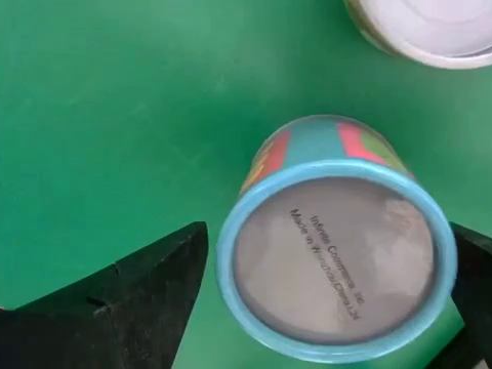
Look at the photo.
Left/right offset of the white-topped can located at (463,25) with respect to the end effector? Right: 0.037 m.
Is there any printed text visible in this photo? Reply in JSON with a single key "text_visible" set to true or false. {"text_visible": true}
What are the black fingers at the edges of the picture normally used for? Gripping and picking up objects
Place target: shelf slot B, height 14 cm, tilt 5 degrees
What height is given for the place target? The height given for the place target is 14 cm.
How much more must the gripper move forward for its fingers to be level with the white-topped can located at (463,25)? Roughly 0.009 m.
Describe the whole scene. A round container with a light blue rim and a colourful patterned side sits on a green surface, with its pale end facing the camera. Part of another round, pale-ended object shows at the top right. Black gripper fingers reach in from the lower left and right edges.
